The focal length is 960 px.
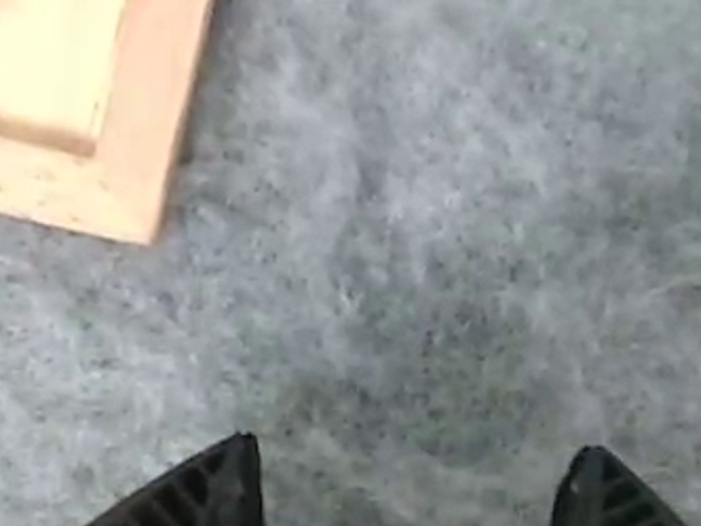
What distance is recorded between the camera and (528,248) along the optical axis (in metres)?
0.138

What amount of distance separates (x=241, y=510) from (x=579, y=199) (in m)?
0.065

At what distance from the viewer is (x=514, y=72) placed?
13.7 centimetres

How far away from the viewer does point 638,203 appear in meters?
0.140

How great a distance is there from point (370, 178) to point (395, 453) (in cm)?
3.9

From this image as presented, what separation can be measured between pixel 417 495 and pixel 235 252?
4.3 cm

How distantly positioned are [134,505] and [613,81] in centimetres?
8.7

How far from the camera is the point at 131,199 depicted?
0.123 m

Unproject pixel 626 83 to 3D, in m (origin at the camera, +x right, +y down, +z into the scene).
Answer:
(0.039, -0.025, 0.139)

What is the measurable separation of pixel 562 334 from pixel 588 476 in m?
0.026

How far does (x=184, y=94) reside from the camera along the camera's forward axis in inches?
4.90

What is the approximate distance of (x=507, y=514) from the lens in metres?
0.139

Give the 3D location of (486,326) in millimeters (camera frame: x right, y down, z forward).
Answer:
(19, 9, 137)

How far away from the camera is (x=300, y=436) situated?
13.4cm

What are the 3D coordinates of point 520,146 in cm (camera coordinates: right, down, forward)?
(2.4, -1.6, 13.7)

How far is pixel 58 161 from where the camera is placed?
122mm

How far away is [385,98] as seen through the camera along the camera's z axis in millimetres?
135
